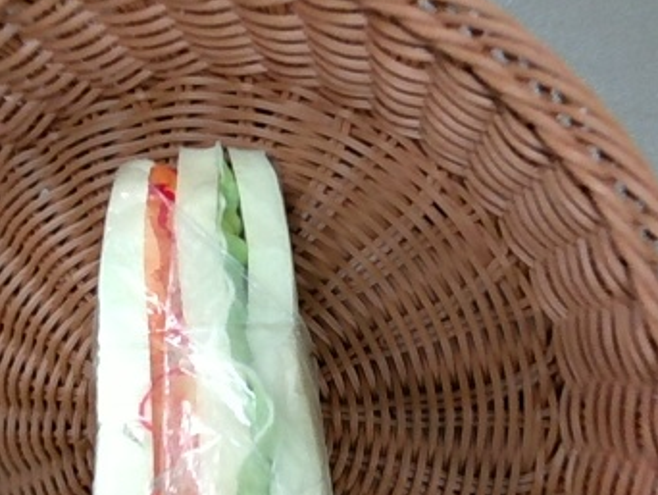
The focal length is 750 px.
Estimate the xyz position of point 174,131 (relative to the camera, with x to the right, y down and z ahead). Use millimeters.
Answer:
(-51, -38, 241)

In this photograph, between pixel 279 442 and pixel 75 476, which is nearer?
pixel 279 442

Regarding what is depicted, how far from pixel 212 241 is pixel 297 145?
5.7cm

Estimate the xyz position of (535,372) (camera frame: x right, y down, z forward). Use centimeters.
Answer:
(6.3, 3.8, 23.1)

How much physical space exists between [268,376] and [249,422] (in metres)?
0.013

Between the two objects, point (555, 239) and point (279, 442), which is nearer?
point (279, 442)

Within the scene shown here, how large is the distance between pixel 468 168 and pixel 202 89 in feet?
0.290

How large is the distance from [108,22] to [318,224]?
3.47 inches

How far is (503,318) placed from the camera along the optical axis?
0.755 feet

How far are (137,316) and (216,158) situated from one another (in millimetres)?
56

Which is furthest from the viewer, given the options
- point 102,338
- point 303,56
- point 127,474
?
point 303,56

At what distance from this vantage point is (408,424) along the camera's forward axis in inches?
9.40

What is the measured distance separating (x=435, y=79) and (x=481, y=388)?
0.311 ft

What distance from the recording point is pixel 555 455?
231mm

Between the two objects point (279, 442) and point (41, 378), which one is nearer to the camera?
point (279, 442)

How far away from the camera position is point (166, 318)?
17.7 centimetres

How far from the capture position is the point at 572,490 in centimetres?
22.4

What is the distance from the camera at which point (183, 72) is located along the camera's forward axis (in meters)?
0.239

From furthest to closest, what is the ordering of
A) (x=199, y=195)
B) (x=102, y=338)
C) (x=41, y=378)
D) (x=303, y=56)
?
(x=41, y=378) → (x=303, y=56) → (x=199, y=195) → (x=102, y=338)

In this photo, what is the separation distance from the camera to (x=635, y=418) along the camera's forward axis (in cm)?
20.0

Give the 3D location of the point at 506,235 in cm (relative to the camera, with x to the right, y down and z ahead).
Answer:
(5.3, -0.4, 22.7)

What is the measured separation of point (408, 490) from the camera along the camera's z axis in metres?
0.241

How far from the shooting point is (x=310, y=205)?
9.35 inches
